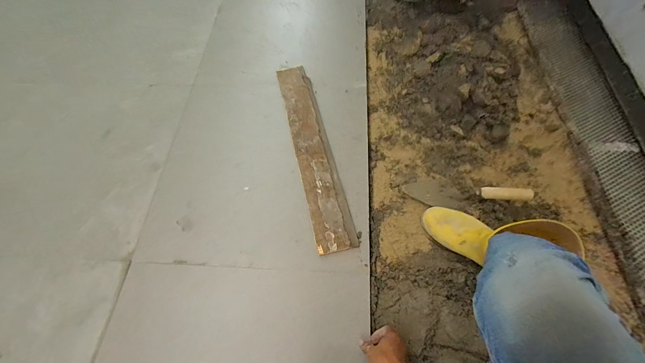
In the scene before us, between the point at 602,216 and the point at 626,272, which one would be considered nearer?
the point at 626,272

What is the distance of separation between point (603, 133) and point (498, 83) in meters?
0.33

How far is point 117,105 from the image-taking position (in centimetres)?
94.3

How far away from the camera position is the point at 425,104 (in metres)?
0.90

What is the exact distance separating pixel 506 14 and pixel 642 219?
2.666 feet

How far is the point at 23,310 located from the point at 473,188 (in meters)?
1.16

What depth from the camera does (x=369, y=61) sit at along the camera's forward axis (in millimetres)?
1035

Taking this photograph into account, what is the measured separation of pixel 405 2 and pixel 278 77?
0.60m

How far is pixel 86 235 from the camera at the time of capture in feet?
2.48

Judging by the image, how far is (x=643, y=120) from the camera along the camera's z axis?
0.77 m

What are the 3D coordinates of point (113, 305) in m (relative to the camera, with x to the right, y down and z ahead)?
(-0.492, 0.292, 0.658)

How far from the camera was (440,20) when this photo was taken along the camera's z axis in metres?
0.97

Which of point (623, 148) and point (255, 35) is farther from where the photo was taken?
point (255, 35)

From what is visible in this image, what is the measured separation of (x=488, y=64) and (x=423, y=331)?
2.639 feet

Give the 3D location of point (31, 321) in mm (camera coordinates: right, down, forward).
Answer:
(-664, 321, 639)

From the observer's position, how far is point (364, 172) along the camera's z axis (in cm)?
78.8

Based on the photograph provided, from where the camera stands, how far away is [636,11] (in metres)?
0.80

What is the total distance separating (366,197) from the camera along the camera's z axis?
758mm

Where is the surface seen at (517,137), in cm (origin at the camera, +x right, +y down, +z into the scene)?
(59.6, -13.3, 85.6)

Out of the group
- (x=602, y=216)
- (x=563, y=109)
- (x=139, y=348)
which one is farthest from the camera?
(x=563, y=109)

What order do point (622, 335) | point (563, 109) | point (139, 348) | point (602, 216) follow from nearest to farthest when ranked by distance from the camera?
1. point (622, 335)
2. point (139, 348)
3. point (602, 216)
4. point (563, 109)

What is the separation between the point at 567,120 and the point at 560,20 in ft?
1.52
